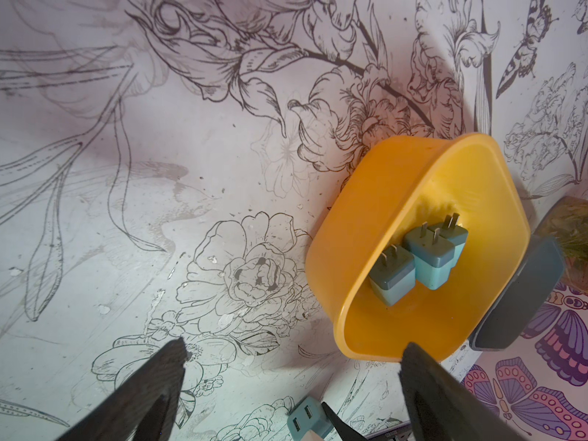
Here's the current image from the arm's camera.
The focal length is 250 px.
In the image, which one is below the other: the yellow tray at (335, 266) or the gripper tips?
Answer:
the gripper tips
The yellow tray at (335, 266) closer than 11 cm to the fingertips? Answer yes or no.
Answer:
yes
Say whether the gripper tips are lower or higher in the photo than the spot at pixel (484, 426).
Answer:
higher
